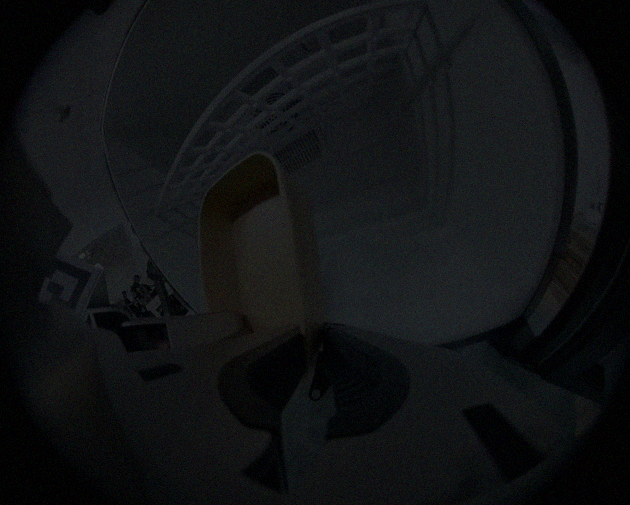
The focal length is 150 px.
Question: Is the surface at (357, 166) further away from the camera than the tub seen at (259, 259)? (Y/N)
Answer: Y

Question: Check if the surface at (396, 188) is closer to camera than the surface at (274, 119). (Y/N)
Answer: N

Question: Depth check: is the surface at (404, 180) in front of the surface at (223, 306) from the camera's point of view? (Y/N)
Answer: N

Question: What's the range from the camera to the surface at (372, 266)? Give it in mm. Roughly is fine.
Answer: about 186 mm

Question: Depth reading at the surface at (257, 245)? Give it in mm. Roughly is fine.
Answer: about 143 mm

